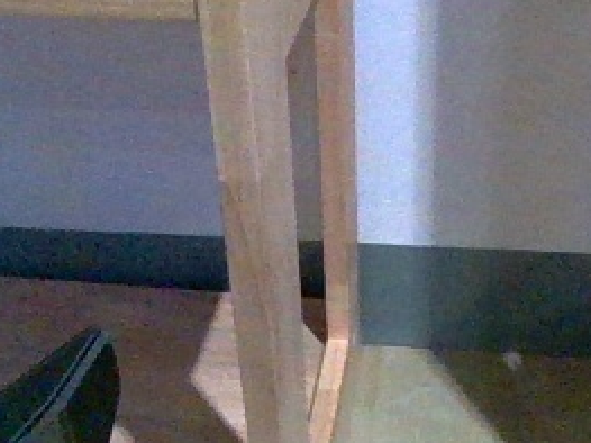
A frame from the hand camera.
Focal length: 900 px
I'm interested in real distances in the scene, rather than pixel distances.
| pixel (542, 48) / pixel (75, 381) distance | 58.0 centimetres. |
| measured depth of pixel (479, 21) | 61.6 centimetres. |
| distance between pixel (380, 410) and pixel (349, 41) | 33.0 centimetres. |
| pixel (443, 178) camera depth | 70.6 centimetres. |
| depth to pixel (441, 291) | 77.9 centimetres. |
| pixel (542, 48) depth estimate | 61.9 centimetres. |
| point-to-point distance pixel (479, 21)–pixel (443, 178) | 14.0 centimetres. |
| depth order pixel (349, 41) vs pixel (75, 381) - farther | Pixel (349, 41). |
